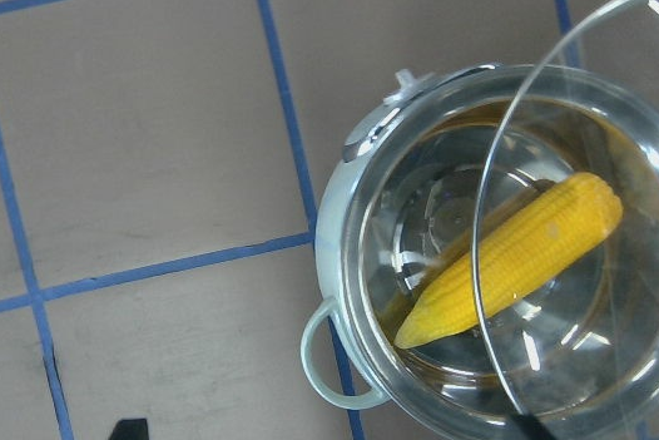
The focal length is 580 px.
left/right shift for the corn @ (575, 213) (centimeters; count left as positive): -19
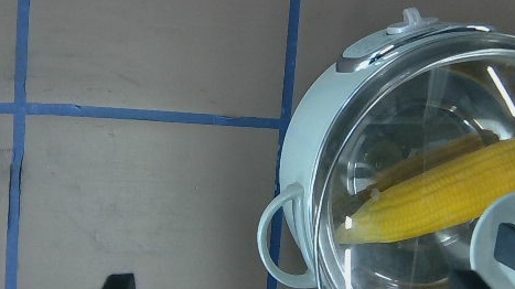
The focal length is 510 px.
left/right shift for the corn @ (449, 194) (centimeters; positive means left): -14
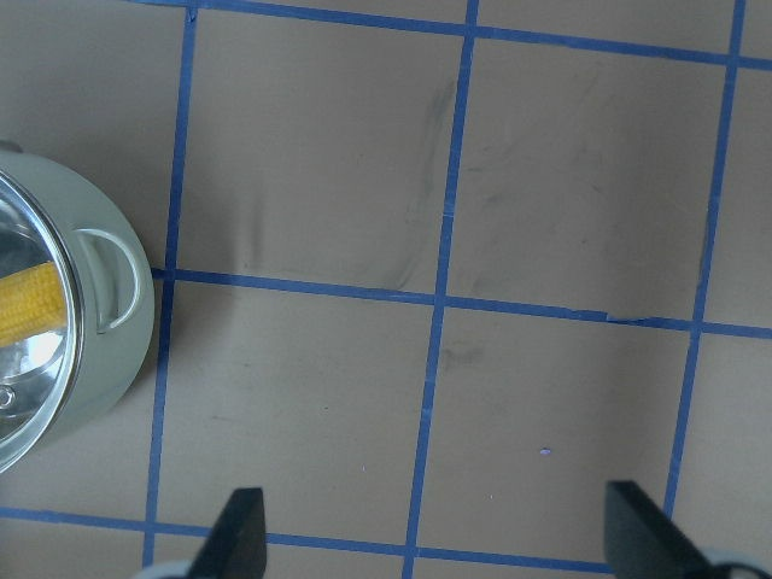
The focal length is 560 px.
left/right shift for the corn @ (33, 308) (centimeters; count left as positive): +27
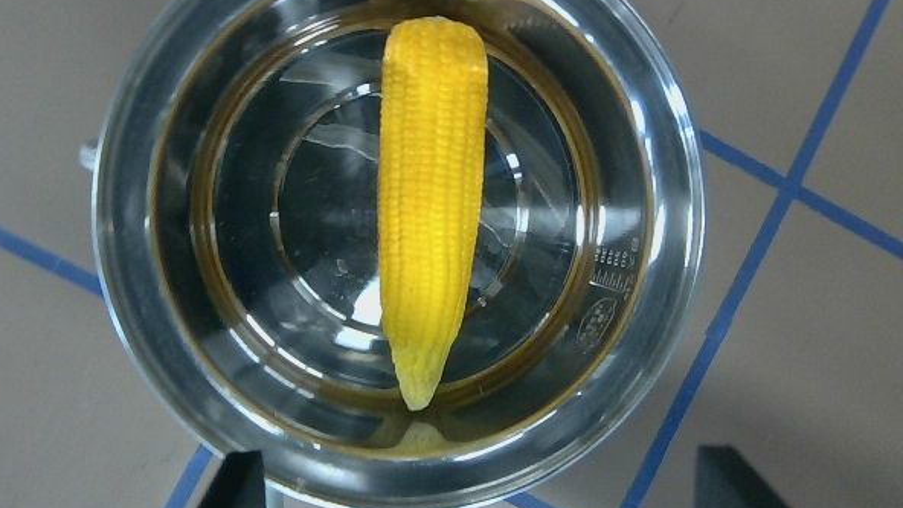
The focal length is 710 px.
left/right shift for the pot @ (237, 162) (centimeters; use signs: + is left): +10
